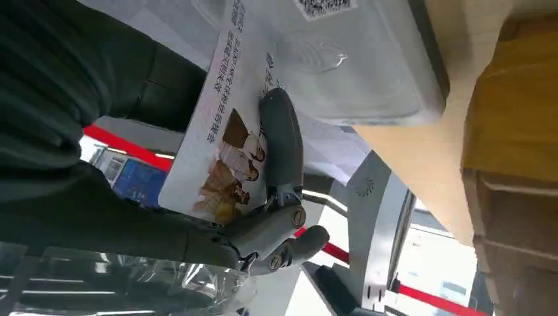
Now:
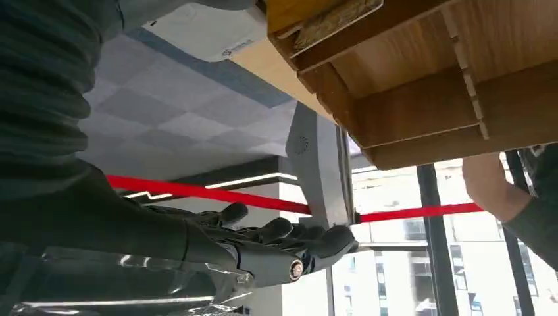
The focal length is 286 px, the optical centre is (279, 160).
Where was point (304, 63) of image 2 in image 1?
[505, 230]
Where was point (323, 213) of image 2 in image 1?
[362, 268]
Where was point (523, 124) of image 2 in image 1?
out of view
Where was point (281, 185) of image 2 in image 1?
[326, 209]
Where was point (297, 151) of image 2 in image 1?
[359, 191]
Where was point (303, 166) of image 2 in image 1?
[361, 209]
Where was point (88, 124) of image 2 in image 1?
hidden
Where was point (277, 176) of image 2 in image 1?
[326, 198]
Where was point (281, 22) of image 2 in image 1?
[509, 161]
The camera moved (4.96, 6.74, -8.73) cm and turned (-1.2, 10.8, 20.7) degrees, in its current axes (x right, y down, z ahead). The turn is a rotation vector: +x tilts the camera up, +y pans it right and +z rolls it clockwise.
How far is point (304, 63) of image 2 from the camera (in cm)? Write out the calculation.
Same point in image 1: (505, 230)
Lens distortion: small
Corrected for the turn = (505, 230) rotated by (1.2, -10.8, -20.7) degrees = (436, 151)
Shift in x = 436 − 304 = 132 px
Pixels from centre = 436 − 279 = 157 px
Depth = (focal length × move right − pixels from centre × move ahead) ÷ shift = (286 × 4.96 − 157 × (-8.73)) ÷ 132 = (1418.56 − (-1370.61)) ÷ 132 = 2789.17 ÷ 132 = 21.1 cm
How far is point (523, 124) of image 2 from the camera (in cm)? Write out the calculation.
Same point in image 1: out of view, so can't triangulate
Estimated depth ≈ 21.5 cm
